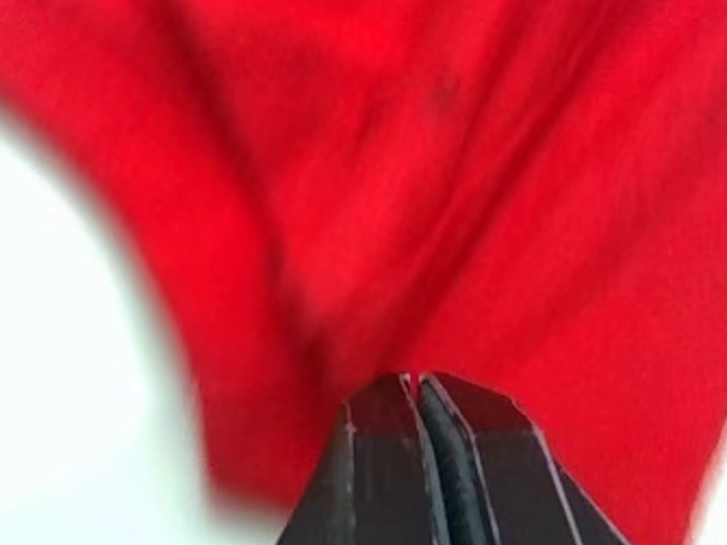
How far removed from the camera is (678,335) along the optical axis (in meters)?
0.101

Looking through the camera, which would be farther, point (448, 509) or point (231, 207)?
point (231, 207)

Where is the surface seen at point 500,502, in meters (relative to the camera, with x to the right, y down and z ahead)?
(0.011, 0.018, 0.067)

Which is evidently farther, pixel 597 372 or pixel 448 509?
pixel 597 372

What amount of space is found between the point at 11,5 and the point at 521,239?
0.070 meters

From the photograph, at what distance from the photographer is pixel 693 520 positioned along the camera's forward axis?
0.319 ft

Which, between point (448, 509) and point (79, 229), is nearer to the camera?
point (448, 509)

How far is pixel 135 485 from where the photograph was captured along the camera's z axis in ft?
0.318

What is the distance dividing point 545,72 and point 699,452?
1.89 inches

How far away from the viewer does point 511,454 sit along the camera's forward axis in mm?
72

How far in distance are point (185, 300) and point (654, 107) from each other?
0.061 meters

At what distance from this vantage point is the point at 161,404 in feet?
0.324

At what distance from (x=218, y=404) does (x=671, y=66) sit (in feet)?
0.227

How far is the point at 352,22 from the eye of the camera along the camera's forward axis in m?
0.105

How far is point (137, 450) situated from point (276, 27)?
53 mm

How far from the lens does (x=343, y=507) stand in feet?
0.218

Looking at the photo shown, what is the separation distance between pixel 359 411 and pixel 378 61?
0.046 meters

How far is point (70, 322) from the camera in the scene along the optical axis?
10.1cm

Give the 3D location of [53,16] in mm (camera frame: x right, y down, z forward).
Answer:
(-39, -32, 107)

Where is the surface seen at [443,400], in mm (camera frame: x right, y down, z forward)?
(7, 12, 80)

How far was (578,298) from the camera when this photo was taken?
0.100 meters
